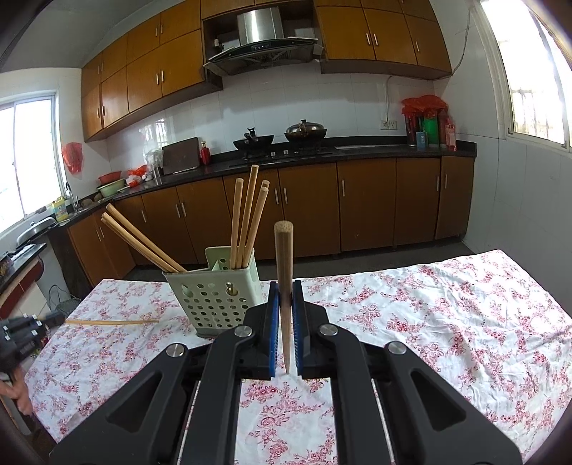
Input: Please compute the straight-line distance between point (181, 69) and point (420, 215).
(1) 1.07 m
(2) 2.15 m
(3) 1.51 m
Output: (2)
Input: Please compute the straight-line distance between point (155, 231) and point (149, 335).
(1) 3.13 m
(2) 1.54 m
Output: (2)
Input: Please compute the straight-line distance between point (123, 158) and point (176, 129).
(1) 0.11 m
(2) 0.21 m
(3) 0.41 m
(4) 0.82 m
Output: (4)
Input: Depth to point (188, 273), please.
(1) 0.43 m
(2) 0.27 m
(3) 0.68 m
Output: (2)
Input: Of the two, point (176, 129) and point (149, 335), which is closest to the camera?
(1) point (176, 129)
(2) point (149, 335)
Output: (2)
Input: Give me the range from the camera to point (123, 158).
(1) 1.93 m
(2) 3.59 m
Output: (1)
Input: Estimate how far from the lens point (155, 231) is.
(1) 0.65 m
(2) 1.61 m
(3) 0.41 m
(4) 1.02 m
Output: (2)
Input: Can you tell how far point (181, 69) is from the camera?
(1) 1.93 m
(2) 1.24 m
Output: (2)
